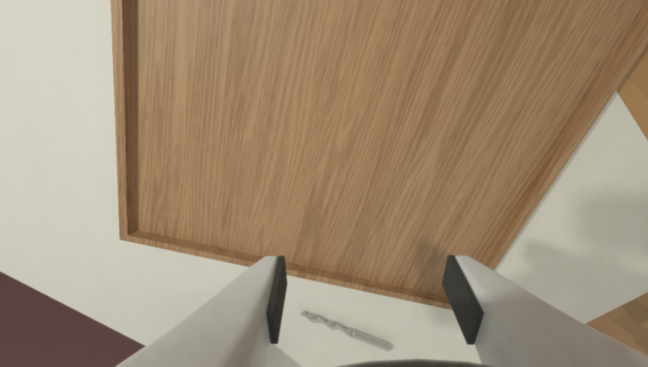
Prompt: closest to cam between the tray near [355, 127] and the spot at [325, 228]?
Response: tray near [355, 127]

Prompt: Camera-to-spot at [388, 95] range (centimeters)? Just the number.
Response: 19.8

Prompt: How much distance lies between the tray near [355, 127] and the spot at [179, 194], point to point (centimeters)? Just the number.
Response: 13.8

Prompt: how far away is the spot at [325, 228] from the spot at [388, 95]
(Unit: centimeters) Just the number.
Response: 10.9

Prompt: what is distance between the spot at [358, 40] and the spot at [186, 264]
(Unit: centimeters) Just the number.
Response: 22.2

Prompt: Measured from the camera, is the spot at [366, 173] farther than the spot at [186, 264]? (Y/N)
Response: N.

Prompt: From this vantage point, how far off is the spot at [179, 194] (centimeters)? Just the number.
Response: 23.3

